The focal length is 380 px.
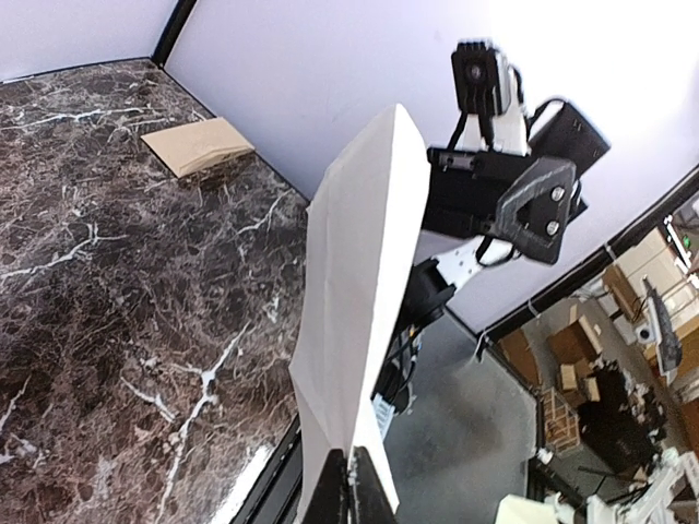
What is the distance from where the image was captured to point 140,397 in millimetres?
327

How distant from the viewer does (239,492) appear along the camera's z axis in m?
0.33

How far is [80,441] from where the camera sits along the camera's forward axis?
261mm

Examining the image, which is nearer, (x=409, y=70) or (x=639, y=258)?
(x=409, y=70)

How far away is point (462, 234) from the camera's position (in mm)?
262

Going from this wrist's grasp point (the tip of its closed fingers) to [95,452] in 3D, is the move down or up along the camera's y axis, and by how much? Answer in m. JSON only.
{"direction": "down", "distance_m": 0.121}

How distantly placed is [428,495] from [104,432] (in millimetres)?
431

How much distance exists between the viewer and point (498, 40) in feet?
1.72

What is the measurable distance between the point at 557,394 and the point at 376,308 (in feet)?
10.27

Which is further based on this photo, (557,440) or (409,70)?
(557,440)

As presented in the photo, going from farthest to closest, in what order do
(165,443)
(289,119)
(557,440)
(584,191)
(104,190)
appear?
(557,440) > (289,119) > (584,191) > (104,190) > (165,443)

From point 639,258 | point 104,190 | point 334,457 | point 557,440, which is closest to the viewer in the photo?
point 334,457

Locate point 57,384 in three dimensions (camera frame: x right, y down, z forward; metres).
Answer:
(-0.272, 0.117, 0.276)

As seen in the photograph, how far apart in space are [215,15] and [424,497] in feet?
3.23

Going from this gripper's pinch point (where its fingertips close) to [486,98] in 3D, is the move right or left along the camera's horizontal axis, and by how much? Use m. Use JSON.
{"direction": "right", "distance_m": 0.096}

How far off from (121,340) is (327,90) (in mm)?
569

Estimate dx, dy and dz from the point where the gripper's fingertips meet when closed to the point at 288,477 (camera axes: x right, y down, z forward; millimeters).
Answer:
(-60, 186, 279)

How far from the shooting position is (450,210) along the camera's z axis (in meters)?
0.27

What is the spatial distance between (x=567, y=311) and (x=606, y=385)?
88.9 cm

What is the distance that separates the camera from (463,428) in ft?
1.94

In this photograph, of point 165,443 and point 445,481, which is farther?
point 445,481

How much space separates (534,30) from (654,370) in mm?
4957

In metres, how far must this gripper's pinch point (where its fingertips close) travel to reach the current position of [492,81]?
0.23

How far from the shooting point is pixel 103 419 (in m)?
0.29

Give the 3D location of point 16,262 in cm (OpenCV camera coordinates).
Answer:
(-35.7, -0.1, 30.6)

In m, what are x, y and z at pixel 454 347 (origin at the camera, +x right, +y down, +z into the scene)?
(0.233, 0.172, 0.727)

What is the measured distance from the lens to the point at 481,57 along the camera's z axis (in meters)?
0.21
